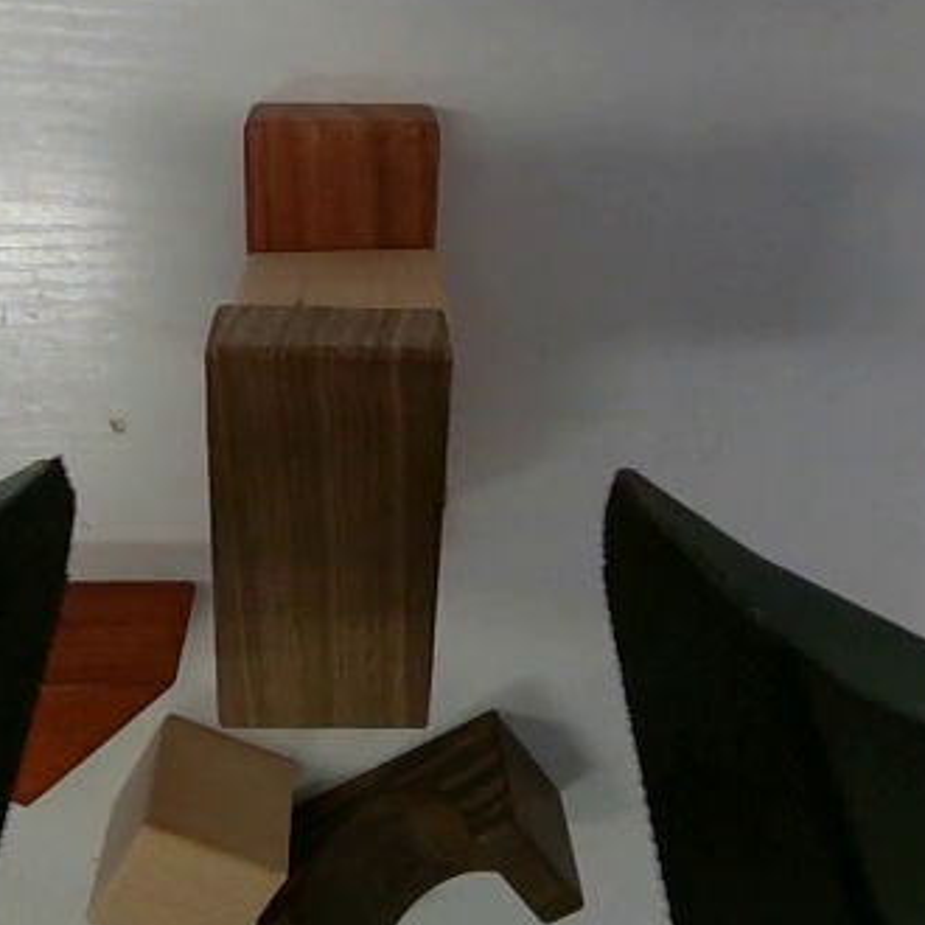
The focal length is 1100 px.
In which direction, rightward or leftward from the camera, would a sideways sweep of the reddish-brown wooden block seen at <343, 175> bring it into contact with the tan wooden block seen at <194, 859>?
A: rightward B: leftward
B
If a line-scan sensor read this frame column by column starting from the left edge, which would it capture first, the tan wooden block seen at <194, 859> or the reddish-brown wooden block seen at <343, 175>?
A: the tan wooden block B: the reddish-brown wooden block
A
